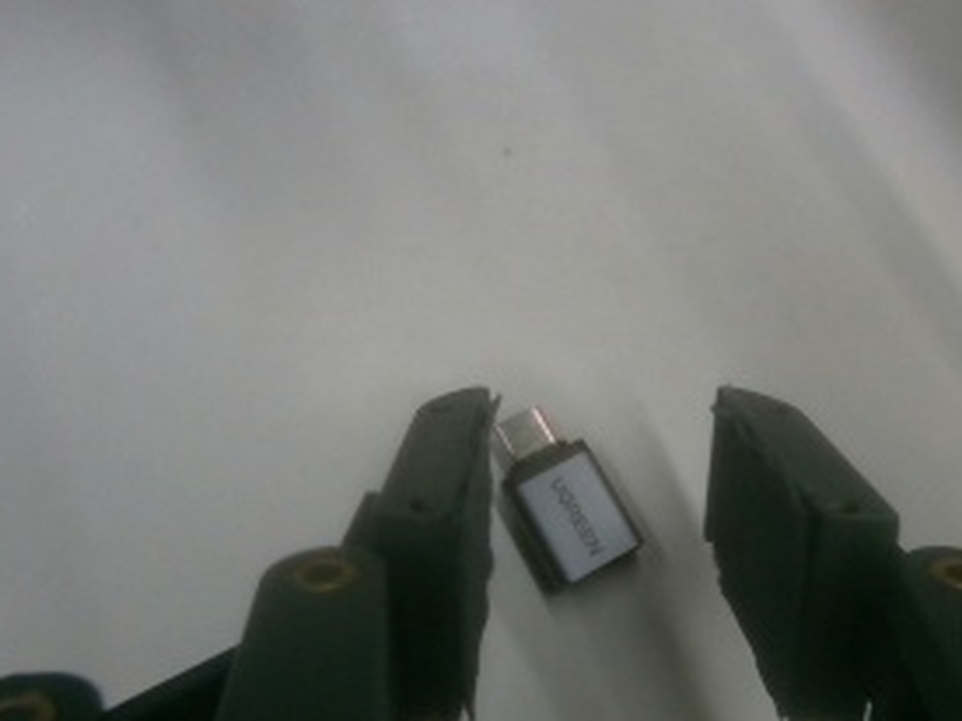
Does the small adapter stretch wider than 30 millimetres? Answer: No
Need depth of the small adapter from the camera. [mm] Answer: 110
